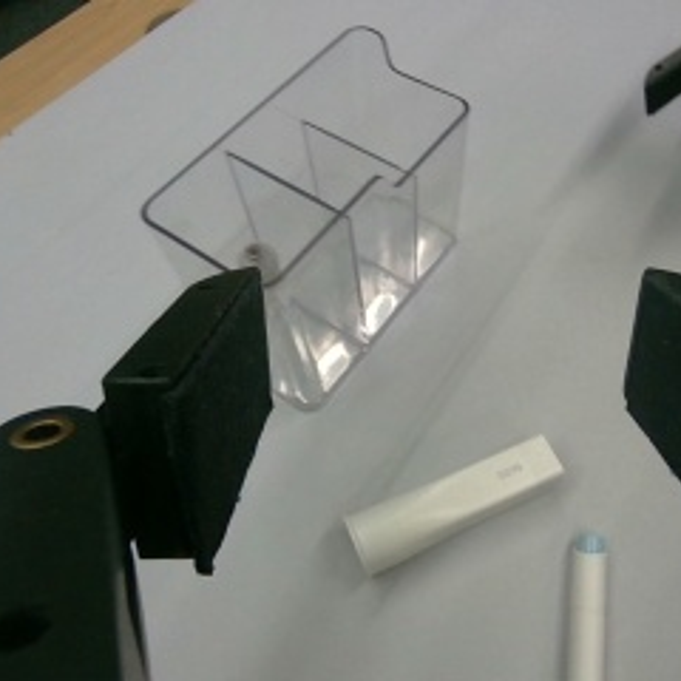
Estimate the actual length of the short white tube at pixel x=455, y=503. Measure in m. 0.088 m
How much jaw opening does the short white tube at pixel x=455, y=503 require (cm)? 2.1 cm
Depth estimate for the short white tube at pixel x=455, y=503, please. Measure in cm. 24.2 cm
